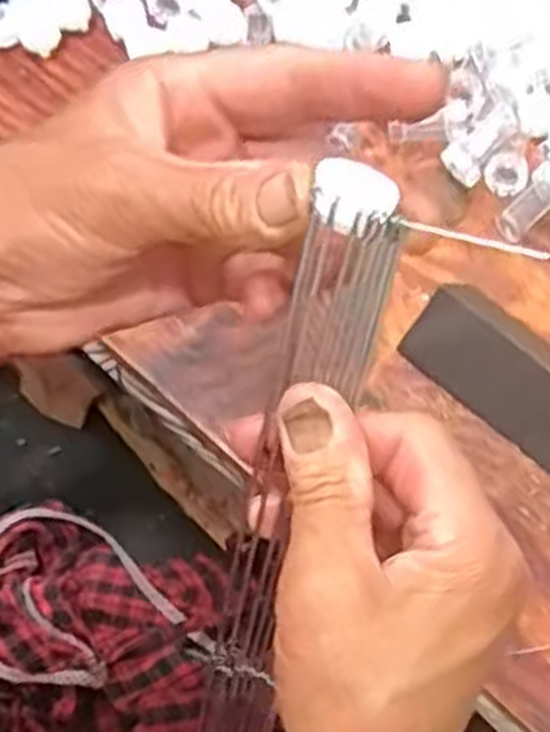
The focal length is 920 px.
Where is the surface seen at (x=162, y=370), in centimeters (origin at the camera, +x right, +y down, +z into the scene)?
(-5.3, 0.5, 47.0)

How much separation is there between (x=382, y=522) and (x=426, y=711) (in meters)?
0.07

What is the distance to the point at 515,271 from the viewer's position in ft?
1.57

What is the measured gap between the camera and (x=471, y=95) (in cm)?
52.3

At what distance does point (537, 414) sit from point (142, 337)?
194 millimetres

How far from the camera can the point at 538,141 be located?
509mm

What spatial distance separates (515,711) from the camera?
371 mm

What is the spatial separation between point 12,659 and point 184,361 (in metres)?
0.20

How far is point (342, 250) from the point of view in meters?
0.25

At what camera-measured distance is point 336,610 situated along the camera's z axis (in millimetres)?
237

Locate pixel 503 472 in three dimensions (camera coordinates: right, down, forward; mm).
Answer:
(109, 50, 427)

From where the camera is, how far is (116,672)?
505mm

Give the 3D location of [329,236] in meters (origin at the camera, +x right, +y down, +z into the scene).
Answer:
(0.015, -0.032, 0.249)

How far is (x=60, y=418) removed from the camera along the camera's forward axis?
4.119ft

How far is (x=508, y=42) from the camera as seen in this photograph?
1.746 feet
